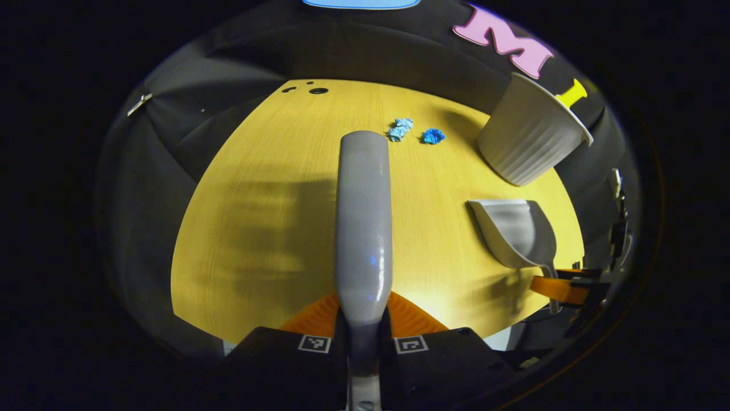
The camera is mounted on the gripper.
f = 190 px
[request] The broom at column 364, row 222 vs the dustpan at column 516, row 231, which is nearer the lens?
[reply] That's the broom.
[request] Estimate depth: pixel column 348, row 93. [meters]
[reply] Estimated at 0.403 m.
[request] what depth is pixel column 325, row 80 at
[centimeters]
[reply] Roughly 44.5 cm from the viewpoint.
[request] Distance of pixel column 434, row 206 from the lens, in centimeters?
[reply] Estimated at 27.1 cm.
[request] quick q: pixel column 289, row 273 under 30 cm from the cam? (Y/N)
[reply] Y.
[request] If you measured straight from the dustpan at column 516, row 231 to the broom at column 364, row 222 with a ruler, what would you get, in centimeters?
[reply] That's roughly 32.6 cm.
